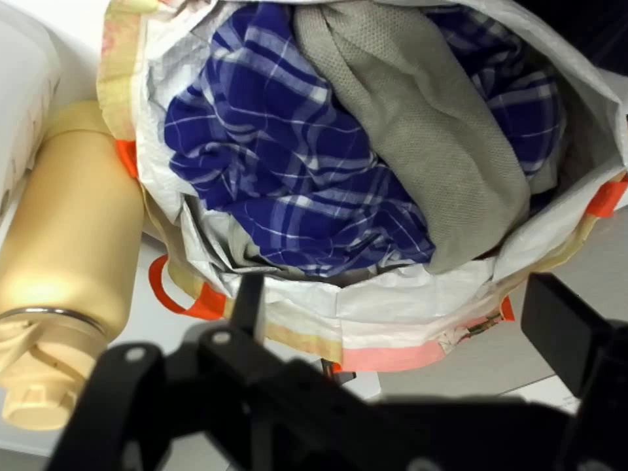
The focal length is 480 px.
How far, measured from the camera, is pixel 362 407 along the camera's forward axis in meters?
0.085

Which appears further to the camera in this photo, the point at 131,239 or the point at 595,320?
the point at 131,239

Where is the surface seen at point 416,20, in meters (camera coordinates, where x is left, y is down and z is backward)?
(-0.058, -0.122, -0.274)

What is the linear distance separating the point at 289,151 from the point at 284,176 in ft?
0.068

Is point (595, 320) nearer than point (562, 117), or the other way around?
point (595, 320)

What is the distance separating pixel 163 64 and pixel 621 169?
305 millimetres

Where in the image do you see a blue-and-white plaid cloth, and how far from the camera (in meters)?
[273,144], 0.300 meters

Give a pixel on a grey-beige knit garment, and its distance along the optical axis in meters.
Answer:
(430, 131), 0.330 meters

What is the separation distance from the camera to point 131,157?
380 millimetres

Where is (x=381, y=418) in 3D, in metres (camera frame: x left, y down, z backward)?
(-0.011, 0.031, -0.080)

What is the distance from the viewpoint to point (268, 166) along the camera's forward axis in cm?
31.3

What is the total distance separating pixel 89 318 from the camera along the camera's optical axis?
0.300 m

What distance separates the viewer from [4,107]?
281mm

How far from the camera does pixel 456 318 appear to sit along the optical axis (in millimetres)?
453

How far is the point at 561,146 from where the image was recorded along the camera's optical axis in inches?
14.61

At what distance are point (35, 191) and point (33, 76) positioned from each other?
0.079m

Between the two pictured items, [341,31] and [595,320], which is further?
[341,31]

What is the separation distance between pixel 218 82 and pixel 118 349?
202 mm

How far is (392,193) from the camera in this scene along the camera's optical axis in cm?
35.4
